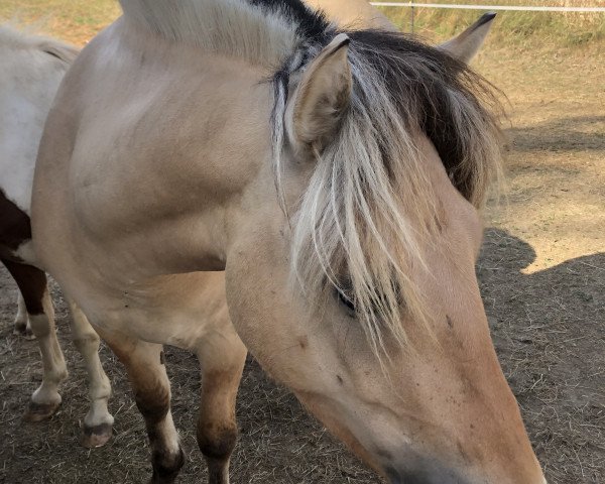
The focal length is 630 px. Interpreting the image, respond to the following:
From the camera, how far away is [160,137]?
53.2 inches

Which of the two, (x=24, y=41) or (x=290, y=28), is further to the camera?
(x=24, y=41)

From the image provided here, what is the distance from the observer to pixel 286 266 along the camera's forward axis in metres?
1.14

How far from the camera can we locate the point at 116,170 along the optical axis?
146 centimetres

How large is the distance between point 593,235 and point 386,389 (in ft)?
11.3

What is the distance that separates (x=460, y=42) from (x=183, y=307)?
1.01 m

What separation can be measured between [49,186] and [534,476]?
1443 millimetres

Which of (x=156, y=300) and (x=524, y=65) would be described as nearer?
(x=156, y=300)

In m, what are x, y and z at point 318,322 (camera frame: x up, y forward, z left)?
(-0.14, 1.11, -0.03)

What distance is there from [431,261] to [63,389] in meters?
2.43

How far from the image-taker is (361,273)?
101 cm

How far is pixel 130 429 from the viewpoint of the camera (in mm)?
2727

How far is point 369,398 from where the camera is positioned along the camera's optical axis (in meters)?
1.08

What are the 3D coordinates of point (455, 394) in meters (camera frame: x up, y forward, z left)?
(-0.25, 1.02, -0.25)

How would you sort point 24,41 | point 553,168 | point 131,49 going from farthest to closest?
point 553,168 > point 24,41 > point 131,49

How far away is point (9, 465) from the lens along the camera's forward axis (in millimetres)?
2547

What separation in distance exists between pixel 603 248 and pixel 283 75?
3330 mm

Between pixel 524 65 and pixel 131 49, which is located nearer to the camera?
pixel 131 49

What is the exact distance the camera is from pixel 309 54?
3.88 ft

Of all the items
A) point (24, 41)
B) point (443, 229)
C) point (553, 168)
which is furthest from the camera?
point (553, 168)

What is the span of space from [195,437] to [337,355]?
1.75 meters

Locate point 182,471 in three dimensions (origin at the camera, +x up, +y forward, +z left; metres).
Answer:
(-0.91, 2.50, 0.48)

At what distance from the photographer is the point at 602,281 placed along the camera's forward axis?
11.7ft
